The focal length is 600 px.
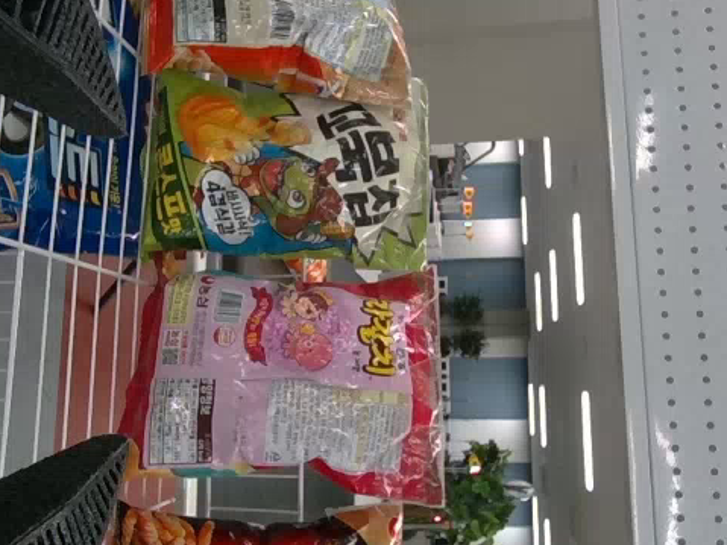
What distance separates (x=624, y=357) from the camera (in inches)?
16.93

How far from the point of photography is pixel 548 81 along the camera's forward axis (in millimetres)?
1828

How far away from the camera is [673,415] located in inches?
16.42

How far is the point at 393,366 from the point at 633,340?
0.17m

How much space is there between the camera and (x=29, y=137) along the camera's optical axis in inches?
16.97

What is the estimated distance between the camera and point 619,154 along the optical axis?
0.46 m

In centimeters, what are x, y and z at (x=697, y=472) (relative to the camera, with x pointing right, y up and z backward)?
(23.1, -13.9, -40.8)

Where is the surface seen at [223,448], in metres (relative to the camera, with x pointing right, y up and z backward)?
(-0.090, -0.114, -0.384)

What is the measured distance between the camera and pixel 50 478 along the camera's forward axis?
4.81 inches

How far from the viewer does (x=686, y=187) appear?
44.8 centimetres

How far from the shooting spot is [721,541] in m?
0.40

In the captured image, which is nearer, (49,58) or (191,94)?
(49,58)

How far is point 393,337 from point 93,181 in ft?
0.84

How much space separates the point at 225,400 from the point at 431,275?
18.7cm

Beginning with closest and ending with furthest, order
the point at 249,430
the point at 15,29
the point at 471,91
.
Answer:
1. the point at 15,29
2. the point at 249,430
3. the point at 471,91

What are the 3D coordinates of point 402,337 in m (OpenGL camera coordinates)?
(0.029, -0.048, -0.440)

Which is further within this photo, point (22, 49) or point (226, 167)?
point (226, 167)

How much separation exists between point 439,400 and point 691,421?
0.18m

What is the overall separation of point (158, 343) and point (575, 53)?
163.5 centimetres

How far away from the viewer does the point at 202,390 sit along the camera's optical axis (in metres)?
0.39

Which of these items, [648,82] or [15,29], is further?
[648,82]

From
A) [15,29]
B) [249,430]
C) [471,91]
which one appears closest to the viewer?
[15,29]

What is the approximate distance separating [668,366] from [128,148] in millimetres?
442
